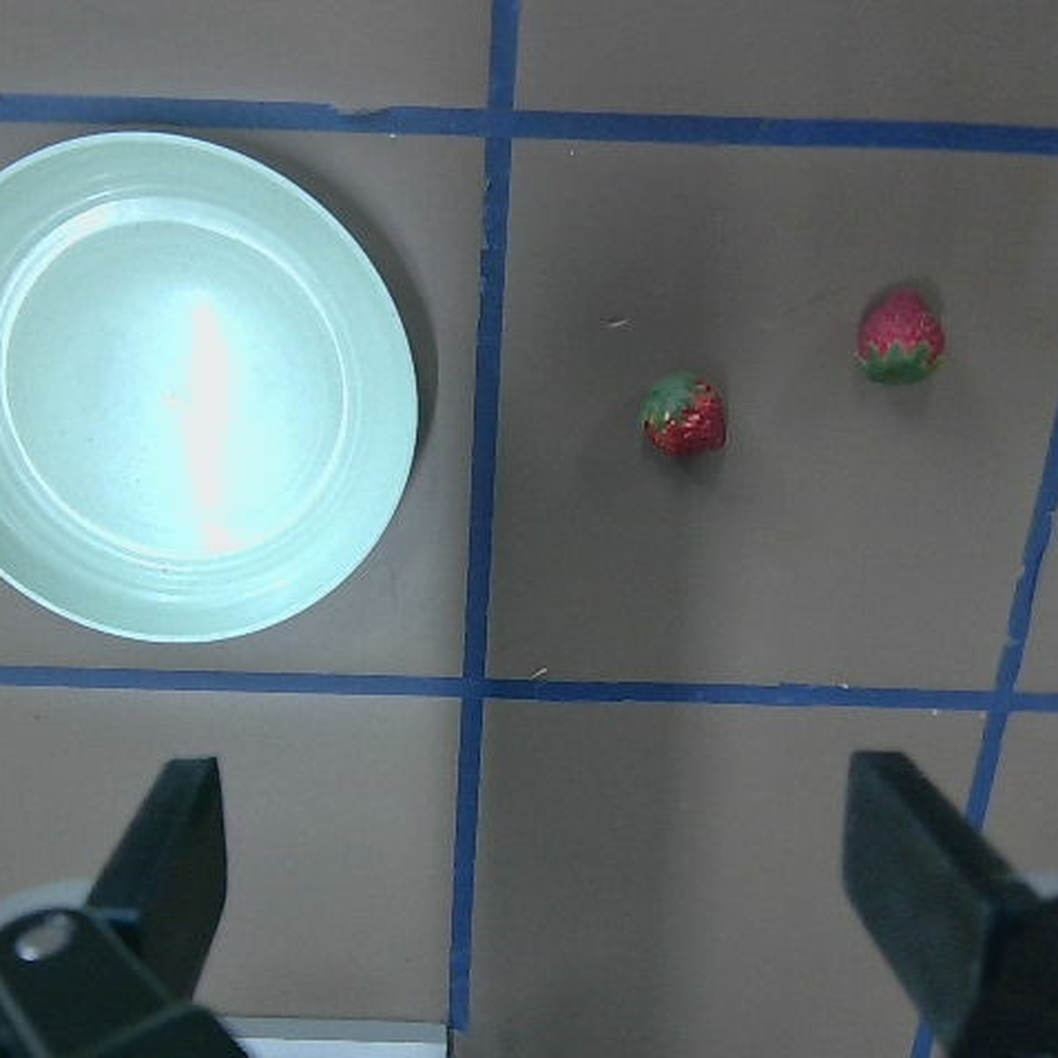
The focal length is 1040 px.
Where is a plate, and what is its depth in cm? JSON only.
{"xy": [158, 377], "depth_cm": 41.6}
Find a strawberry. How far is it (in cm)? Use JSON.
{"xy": [685, 410], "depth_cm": 40.1}
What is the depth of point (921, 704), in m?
0.47
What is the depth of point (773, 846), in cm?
49.4
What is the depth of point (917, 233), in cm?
40.4
